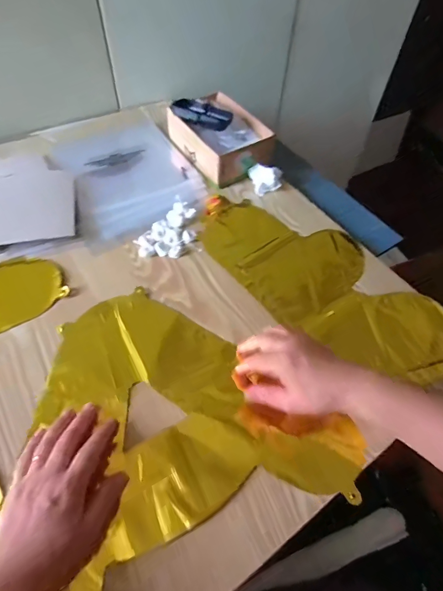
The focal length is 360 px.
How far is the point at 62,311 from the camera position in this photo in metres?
0.494

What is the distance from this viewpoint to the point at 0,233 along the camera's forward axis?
56.1cm

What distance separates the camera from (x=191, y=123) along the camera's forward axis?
25.38 inches

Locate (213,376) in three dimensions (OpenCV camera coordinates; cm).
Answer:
(-0.9, 10.0, 45.5)

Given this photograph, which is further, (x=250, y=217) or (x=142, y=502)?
(x=250, y=217)

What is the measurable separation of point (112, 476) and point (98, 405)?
3.06 inches

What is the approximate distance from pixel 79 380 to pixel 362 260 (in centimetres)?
43.6

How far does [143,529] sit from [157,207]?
1.481 feet

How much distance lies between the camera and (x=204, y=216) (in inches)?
23.72

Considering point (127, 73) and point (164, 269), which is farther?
point (127, 73)

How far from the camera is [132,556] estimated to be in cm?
34.6

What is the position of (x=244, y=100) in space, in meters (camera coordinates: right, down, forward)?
(0.071, -0.606, 1.092)

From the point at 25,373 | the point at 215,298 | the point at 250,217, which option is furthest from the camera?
the point at 250,217

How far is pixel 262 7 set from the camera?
2.895 feet

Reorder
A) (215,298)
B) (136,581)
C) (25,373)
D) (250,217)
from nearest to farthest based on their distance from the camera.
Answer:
(136,581) < (25,373) < (215,298) < (250,217)

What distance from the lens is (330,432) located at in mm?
423

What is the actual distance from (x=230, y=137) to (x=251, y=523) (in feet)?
1.928

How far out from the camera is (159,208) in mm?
610

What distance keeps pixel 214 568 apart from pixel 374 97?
1.362m

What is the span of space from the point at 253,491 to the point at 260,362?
0.427 feet

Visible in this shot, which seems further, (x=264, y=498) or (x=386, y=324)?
(x=386, y=324)

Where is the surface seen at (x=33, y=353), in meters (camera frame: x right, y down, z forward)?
(-0.233, 0.071, 0.462)

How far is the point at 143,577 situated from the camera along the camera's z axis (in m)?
0.339
